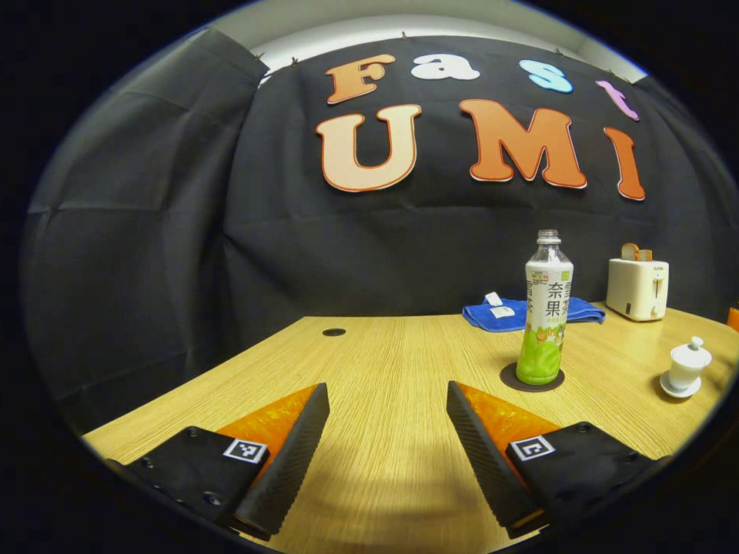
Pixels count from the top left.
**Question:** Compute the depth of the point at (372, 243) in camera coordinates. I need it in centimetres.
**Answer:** ~64.3 cm

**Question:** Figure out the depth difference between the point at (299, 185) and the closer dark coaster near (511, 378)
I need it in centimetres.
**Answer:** ~37.7 cm

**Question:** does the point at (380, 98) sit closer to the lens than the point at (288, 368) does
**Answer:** no

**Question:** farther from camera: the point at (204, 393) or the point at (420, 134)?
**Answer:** the point at (420, 134)

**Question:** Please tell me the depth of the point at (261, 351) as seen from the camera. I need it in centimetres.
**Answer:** ~43.8 cm

